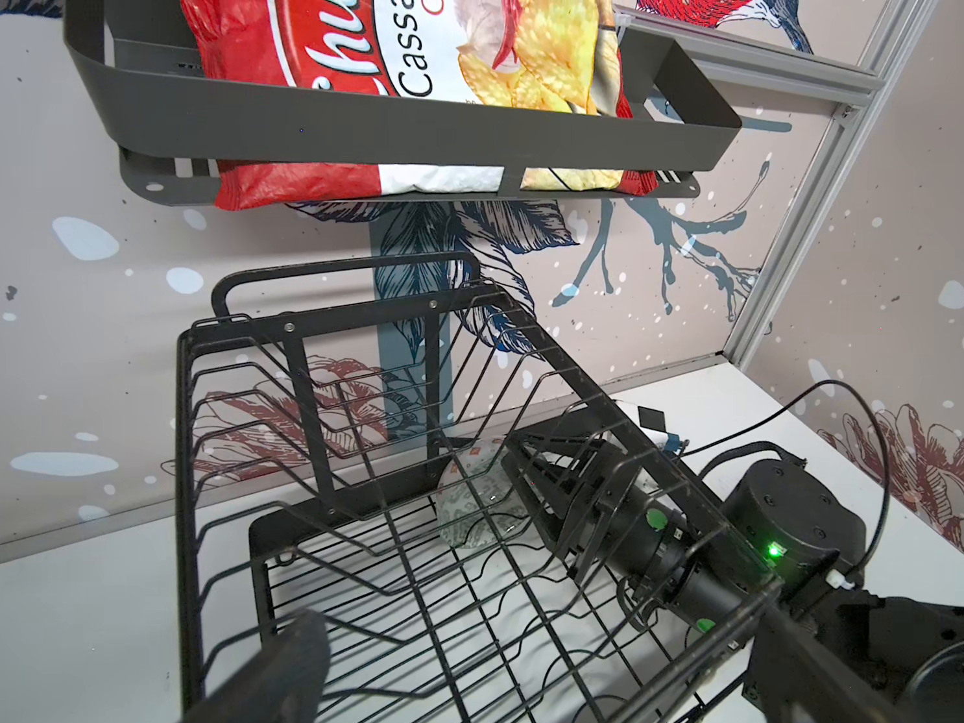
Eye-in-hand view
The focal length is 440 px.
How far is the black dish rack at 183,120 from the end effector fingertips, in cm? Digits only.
23.4

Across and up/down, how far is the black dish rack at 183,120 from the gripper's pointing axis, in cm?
left: 14.8, up: 9.6

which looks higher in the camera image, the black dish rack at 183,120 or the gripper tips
the black dish rack at 183,120

